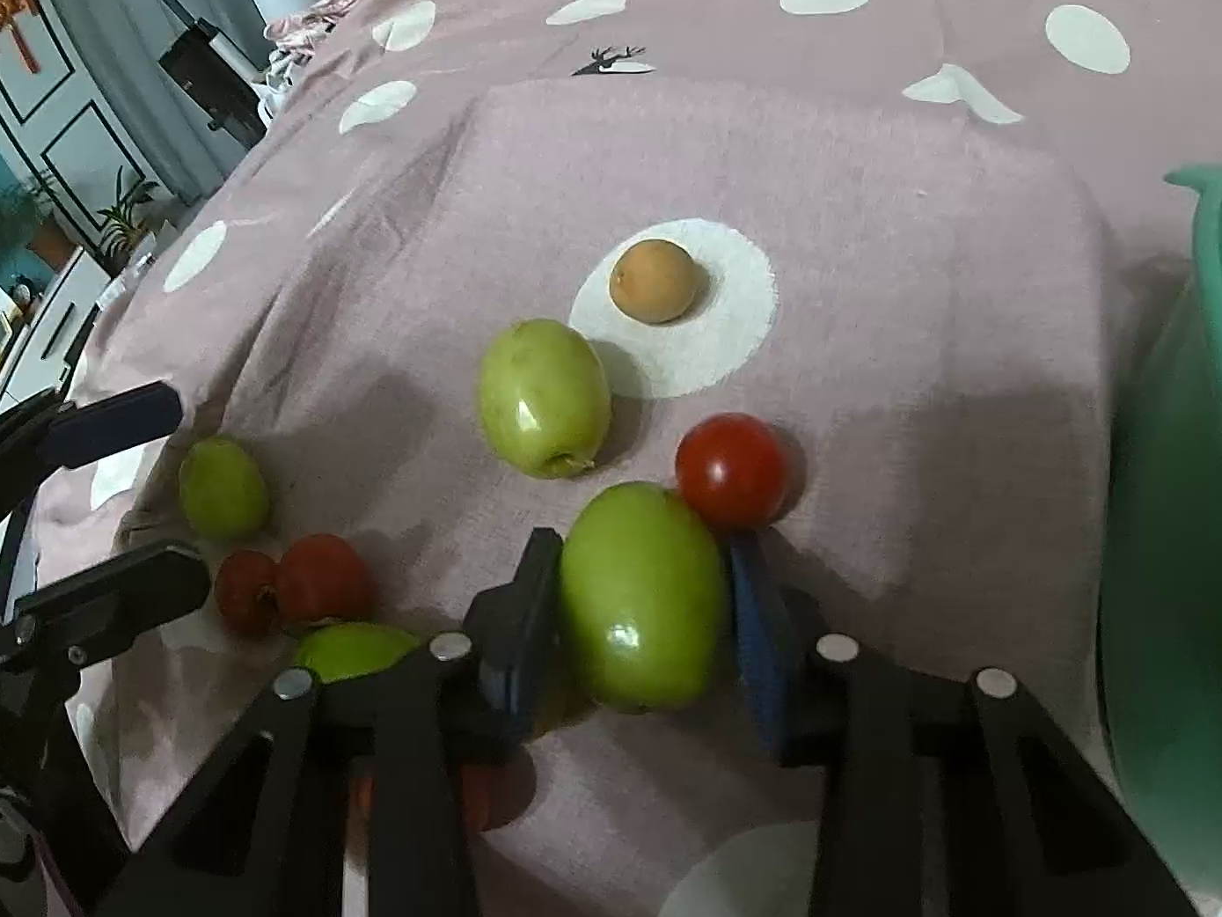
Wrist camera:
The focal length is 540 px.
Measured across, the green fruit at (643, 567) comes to 0.03 meters.
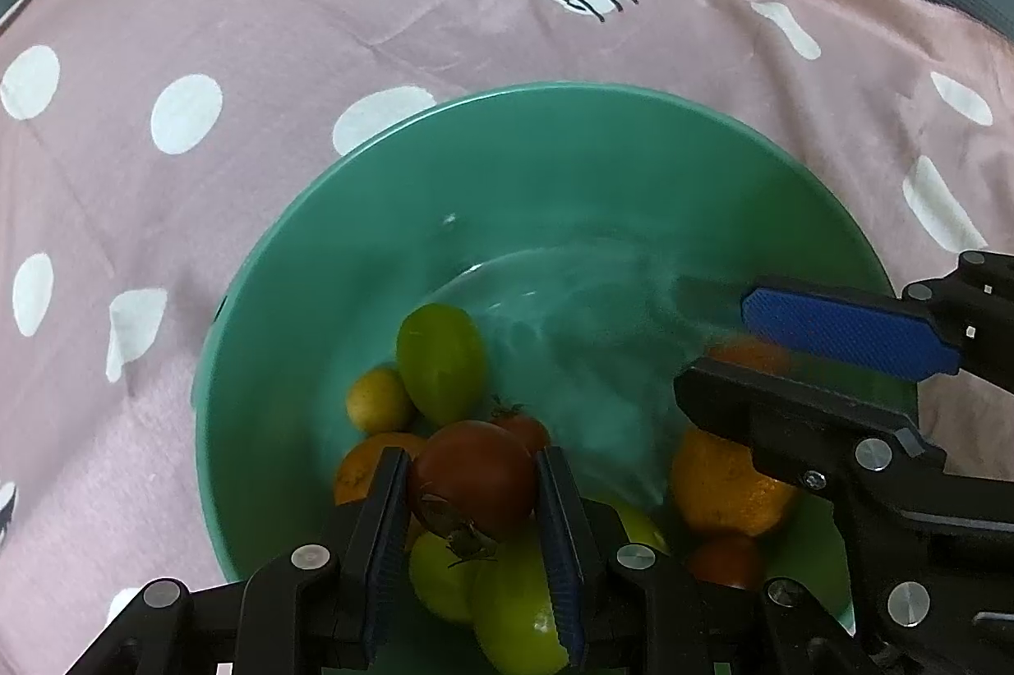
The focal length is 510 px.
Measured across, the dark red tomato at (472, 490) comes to 0.03 meters.
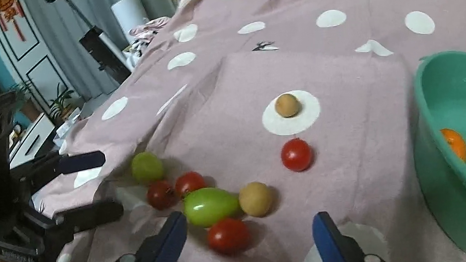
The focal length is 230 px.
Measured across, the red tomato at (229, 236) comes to 0.03 meters.
